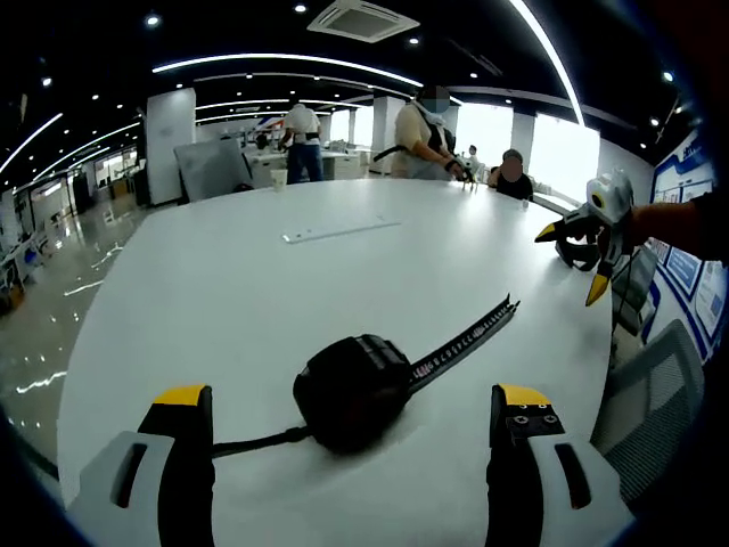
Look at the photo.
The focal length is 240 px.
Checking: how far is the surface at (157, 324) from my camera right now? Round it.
25 centimeters.

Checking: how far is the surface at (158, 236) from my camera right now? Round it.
50 centimeters.

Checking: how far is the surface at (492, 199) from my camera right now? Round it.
118 centimeters.

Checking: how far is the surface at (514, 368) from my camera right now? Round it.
23 centimeters.

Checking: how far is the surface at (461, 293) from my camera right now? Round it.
37 centimeters.

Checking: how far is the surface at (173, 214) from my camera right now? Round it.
67 centimeters.

